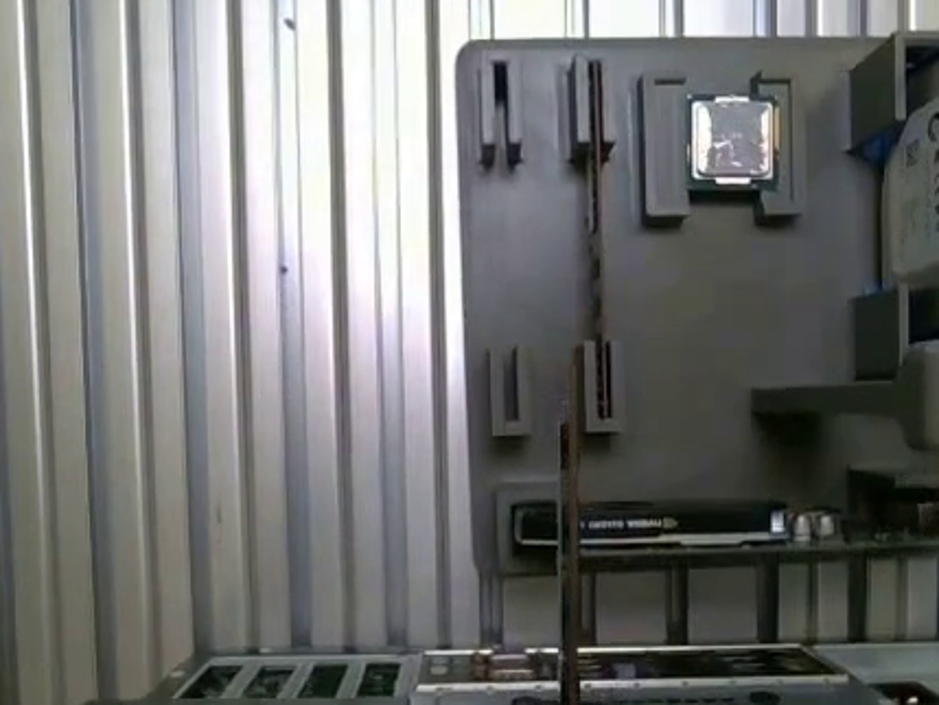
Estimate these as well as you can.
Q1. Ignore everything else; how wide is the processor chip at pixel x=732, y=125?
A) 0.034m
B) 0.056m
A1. A

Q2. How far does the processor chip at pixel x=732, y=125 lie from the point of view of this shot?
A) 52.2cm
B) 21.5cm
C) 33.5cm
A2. C

